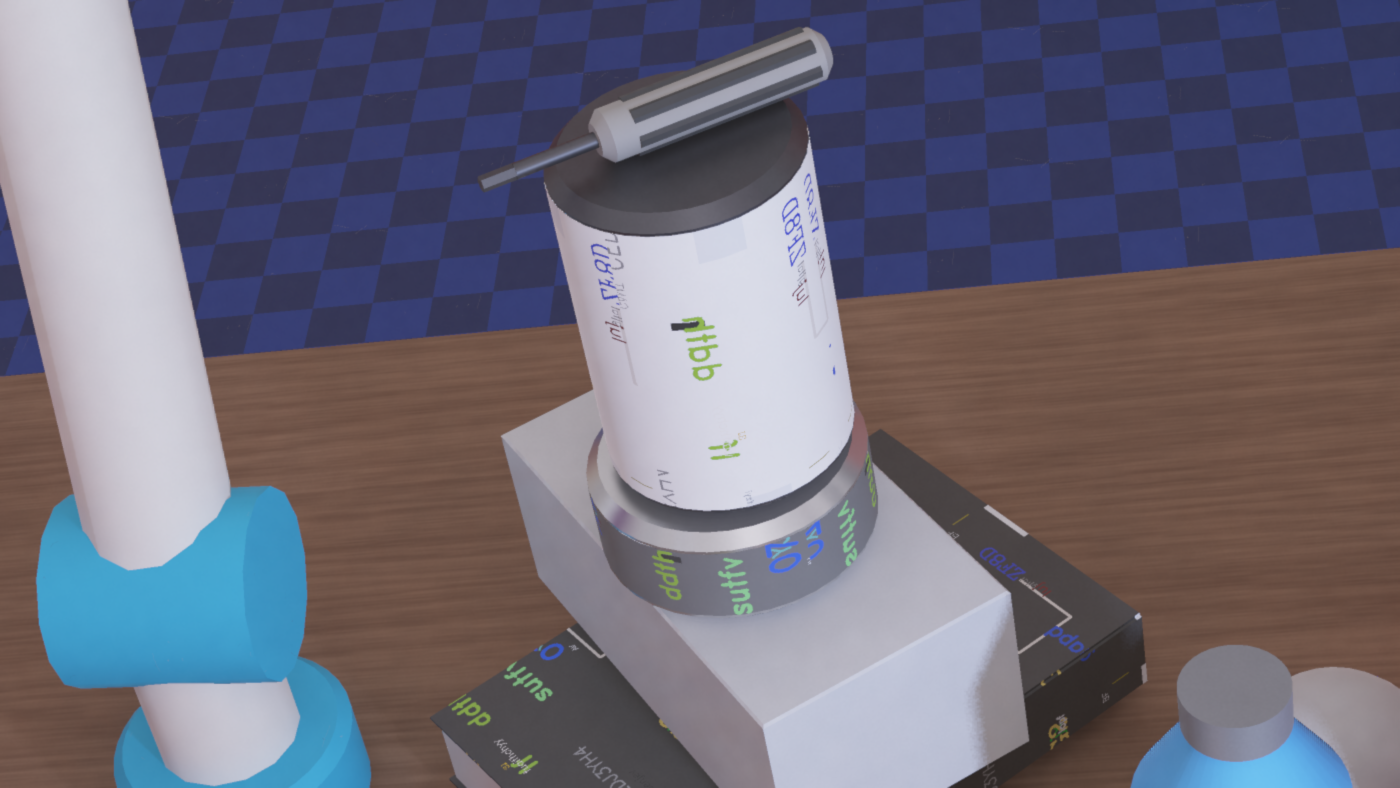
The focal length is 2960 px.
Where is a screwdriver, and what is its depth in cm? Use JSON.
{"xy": [689, 102], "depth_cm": 80.1}
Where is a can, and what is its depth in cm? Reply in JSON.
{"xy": [707, 308], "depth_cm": 80.4}
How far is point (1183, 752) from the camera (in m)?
0.787
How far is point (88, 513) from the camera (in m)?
0.902
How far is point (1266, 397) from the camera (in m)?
1.069
